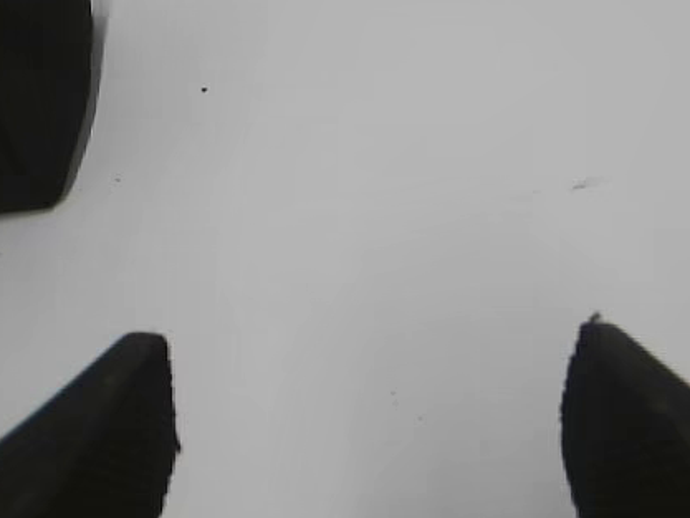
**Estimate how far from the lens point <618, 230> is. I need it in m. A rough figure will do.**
0.38 metres

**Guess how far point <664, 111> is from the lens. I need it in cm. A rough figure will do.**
41 centimetres

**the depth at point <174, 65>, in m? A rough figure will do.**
0.48 metres

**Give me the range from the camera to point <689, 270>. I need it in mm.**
360 millimetres

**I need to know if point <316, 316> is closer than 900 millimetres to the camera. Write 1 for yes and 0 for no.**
1

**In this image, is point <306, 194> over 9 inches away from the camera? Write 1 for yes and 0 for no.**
1

